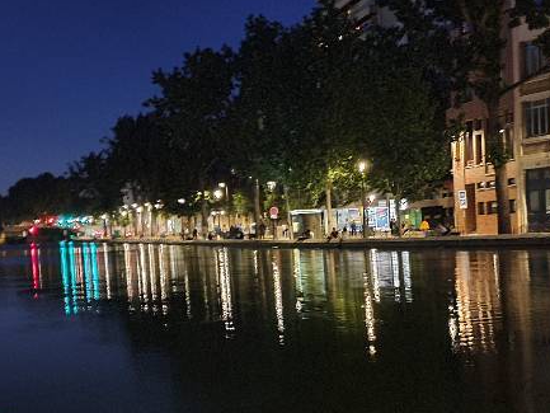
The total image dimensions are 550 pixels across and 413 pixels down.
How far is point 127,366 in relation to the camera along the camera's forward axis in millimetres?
9713

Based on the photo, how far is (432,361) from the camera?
8.90m

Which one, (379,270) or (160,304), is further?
(379,270)

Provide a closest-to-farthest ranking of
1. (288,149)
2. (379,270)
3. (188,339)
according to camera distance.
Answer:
(188,339), (379,270), (288,149)

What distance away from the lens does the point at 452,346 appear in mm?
9839

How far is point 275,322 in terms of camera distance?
13.3m

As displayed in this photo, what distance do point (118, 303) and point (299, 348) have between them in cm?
910

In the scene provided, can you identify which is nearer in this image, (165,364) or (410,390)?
(410,390)

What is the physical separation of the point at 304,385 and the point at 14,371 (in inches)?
151

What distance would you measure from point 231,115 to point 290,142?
33.7 ft

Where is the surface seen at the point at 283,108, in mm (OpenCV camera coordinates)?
(700, -7009, 60789)

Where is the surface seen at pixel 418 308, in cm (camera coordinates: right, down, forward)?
(248, 175, 1414)

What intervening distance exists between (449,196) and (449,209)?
4.16ft

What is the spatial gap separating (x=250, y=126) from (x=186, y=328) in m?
51.0

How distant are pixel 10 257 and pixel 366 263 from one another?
152 ft

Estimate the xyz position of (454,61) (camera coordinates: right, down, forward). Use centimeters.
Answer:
(850, -685, 3943)

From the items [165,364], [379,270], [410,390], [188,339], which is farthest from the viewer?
[379,270]

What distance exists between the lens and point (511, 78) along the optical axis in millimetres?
50007

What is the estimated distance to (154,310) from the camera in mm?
16376

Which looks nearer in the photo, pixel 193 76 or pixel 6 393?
pixel 6 393

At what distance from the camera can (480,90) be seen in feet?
127

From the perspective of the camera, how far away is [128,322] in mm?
14546

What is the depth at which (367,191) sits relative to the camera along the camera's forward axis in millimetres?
58206
